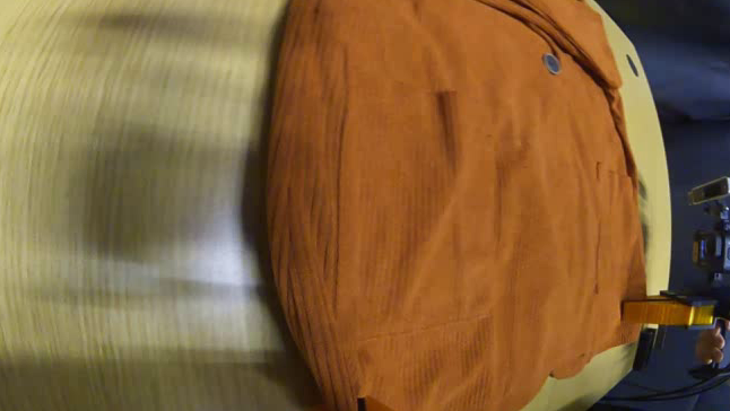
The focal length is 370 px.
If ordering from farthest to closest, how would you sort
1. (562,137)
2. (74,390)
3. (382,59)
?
(562,137) → (382,59) → (74,390)

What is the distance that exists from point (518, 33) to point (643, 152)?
414 mm

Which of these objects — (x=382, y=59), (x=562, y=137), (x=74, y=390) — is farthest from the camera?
(x=562, y=137)

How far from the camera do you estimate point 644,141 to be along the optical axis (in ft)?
1.611

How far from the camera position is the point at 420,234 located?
0.559 ft

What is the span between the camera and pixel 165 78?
0.123m

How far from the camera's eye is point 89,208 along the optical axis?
0.347 feet

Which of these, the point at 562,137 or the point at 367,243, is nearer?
the point at 367,243

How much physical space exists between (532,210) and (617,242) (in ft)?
0.665

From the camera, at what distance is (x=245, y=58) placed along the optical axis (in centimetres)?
13.9

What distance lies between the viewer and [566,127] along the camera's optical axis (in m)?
0.268

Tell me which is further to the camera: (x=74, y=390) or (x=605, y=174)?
(x=605, y=174)

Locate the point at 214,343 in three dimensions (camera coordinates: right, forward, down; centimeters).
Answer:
(-6.1, 12.5, 6.1)

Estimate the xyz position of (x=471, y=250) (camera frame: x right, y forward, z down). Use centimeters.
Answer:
(5.9, 19.2, 2.7)

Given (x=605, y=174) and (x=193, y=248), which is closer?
(x=193, y=248)

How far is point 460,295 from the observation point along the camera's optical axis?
0.614ft

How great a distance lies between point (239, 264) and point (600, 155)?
34.2 centimetres

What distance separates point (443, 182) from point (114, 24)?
0.180 metres

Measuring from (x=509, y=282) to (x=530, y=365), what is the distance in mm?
78

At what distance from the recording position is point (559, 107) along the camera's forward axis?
0.266m

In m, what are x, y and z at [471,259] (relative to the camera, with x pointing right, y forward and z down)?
(0.059, 0.192, 0.032)

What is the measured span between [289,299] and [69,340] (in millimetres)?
93

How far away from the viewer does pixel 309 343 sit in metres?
0.127
